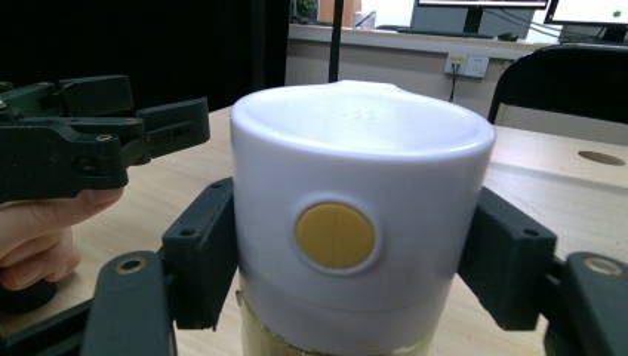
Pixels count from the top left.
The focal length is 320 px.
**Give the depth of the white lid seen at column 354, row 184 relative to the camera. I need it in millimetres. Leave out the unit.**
58

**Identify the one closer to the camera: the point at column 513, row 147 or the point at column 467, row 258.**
point at column 467, row 258

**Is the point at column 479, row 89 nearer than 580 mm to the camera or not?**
no

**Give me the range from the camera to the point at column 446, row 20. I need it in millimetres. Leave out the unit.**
3834

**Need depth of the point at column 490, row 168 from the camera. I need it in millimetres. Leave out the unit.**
379

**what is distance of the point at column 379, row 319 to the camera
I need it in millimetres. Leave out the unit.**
69

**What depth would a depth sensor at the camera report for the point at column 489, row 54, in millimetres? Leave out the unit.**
1359

